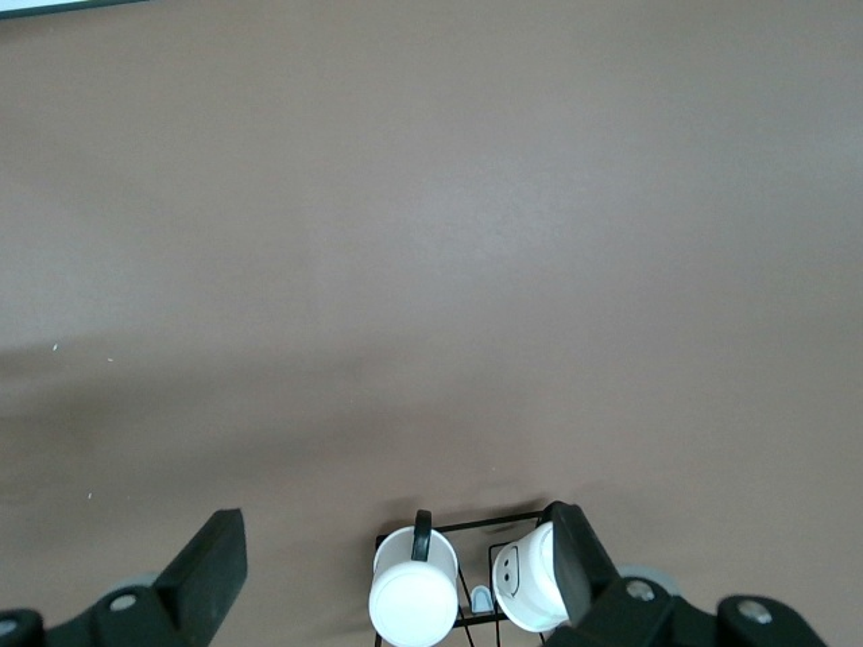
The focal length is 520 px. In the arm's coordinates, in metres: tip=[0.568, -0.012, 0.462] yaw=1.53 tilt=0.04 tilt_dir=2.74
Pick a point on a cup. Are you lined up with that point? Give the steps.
Cup: pixel (414, 593)
Spot straight below the gripper: (417, 344)
Gap right in the image: about -0.004 m
Gap up in the image: about -0.216 m
Image right, in the arm's axes = (cos(yaw), sin(yaw)) = (cos(1.53), sin(1.53)) = (0.041, 0.999)
Image up, in the arm's axes = (-sin(yaw), cos(yaw)) = (-0.999, 0.041)
Move = gap right * image right + gap up * image up = -0.004 * (0.041, 0.999) + (-0.216) * (-0.999, 0.041) = (0.216, -0.013) m
Goal = tip + move = (0.568, -0.012) + (0.216, -0.013) = (0.784, -0.025) m
Distance to move = sqrt(0.216^2 + (-0.013)^2) = 0.216 m
Lined up (within 0.02 m)? 0.216 >= 0.02, so no
